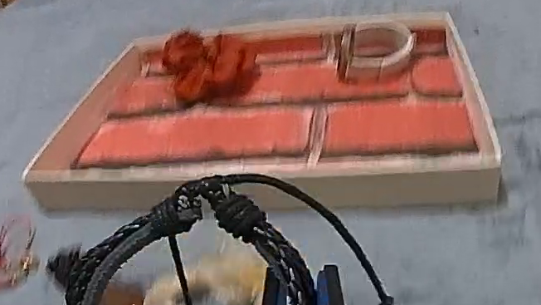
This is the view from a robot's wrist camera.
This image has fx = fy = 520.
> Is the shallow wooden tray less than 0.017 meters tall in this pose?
No
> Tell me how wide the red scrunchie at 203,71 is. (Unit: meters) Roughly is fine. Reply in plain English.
The red scrunchie at 203,71 is roughly 0.08 meters across.
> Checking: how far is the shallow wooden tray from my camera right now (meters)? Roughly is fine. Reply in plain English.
The z-distance from the camera to the shallow wooden tray is 0.29 meters.
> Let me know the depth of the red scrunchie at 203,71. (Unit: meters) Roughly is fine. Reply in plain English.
The red scrunchie at 203,71 is at a depth of 0.46 meters.
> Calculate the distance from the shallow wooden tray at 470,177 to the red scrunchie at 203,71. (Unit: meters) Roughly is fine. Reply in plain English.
The distance from the shallow wooden tray at 470,177 to the red scrunchie at 203,71 is 0.27 meters.
